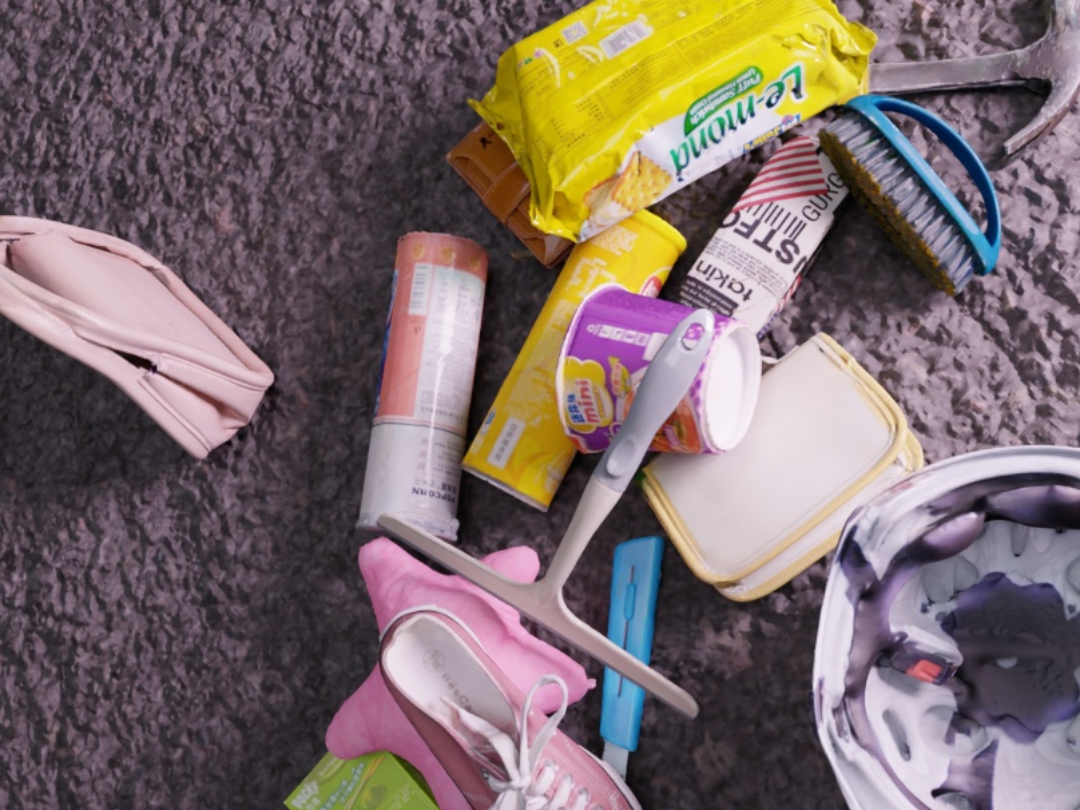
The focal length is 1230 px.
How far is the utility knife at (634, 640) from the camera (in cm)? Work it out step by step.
Opposite edges: (640, 537), (616, 771)
Real size across the view ≈ 15.9 cm
Apparent size = sqrt((640 - 616)^2 + (771 - 537)^2) = 235 px
Distance = focal length * real size / apparent size = 1230 * 15.9 / 235 = 83.2 cm
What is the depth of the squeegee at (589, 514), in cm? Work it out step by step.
Opposite edges: (690, 314), (690, 718)
Real size across the view ≈ 24.3 cm
Apparent size = 718 - 314 = 404 px
Distance = focal length * real size / apparent size = 1230 * 24.3 / 404 = 74.0 cm
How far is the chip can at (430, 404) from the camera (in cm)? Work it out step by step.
Opposite edges: (450, 234), (411, 524)
Real size across the view ≈ 21.0 cm
Apparent size = sqrt((450 - 411)^2 + (524 - 234)^2) = 293 px
Distance = focal length * real size / apparent size = 1230 * 21.0 / 293 = 88.2 cm
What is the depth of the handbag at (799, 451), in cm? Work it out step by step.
Opposite edges: (680, 555), (886, 391)
Real size across the view ≈ 17.5 cm
Apparent size = sqrt((886 - 680)^2 + (555 - 391)^2) = 263 px
Distance = focal length * real size / apparent size = 1230 * 17.5 / 263 = 81.8 cm
